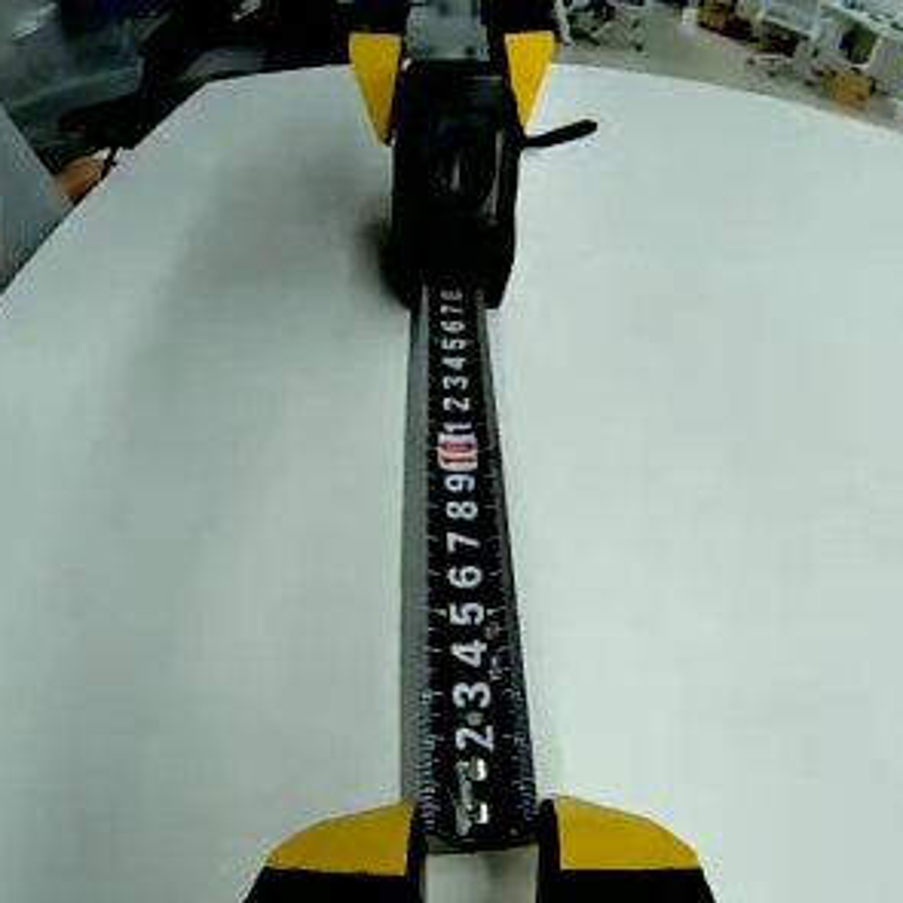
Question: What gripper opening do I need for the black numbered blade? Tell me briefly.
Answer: 2.4 cm, roughly.

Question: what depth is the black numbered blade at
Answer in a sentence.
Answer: The depth is 13.0 cm.

